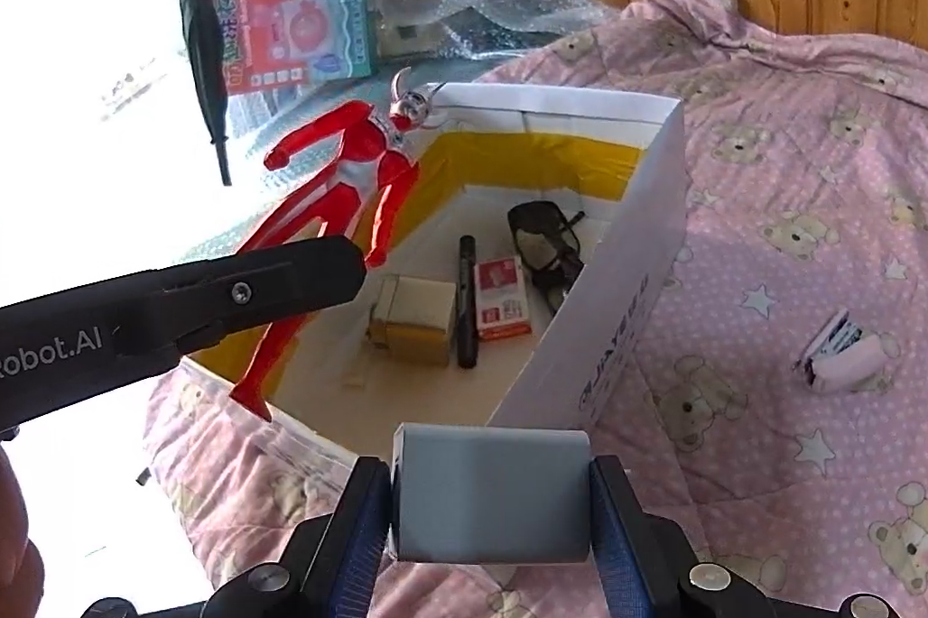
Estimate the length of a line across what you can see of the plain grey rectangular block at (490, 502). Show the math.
Real span ≈ 2.9 cm
Endpoints: (489, 563), (492, 427)
Apparent span = √((492 - 489)² + (563 - 427)²) = 136 px
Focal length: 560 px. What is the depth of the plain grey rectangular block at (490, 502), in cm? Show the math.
Distance from the camera = focal length × real span / apparent span = 560 × 2.9 / 136 = 11.9 cm
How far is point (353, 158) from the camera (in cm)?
15.3
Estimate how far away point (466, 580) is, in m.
0.290
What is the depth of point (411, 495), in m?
0.112
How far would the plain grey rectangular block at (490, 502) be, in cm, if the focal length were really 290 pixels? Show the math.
Distance from the camera = focal length × real span / apparent span = 290 × 2.9 / 136 = 6.2 cm
